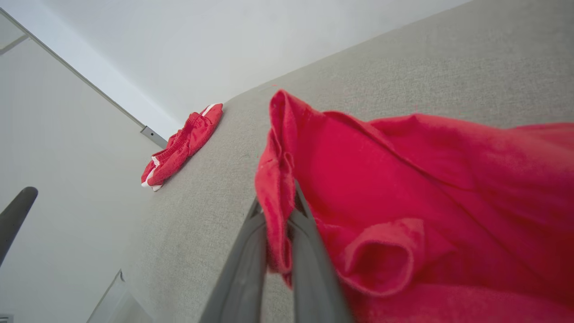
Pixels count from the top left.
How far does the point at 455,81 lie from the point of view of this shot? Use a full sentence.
In this image, the depth of the point at 455,81 is roughly 20.3 cm.

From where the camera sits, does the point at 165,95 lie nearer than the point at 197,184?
no

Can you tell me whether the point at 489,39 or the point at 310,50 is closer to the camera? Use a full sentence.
Looking at the point at 489,39 and the point at 310,50, the camera sits closer to the point at 489,39.

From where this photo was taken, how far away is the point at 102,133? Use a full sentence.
From where the picture was taken, the point at 102,133 is about 95.8 cm away.

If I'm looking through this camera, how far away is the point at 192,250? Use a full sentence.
From the viewpoint of this photo, the point at 192,250 is 27.1 cm away.

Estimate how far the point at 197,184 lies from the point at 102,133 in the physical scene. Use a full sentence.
The point at 197,184 lies at a distance from the point at 102,133 of about 91.4 cm.

